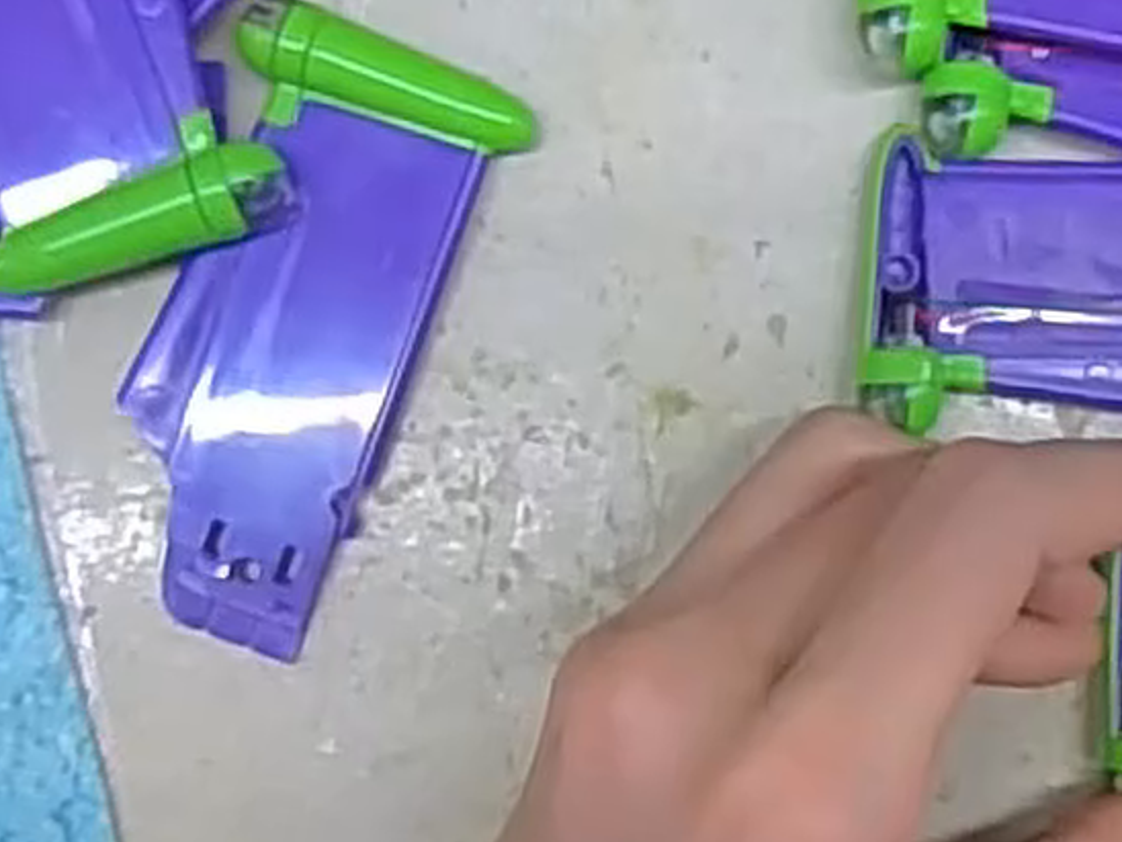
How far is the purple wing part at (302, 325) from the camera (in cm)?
23.6
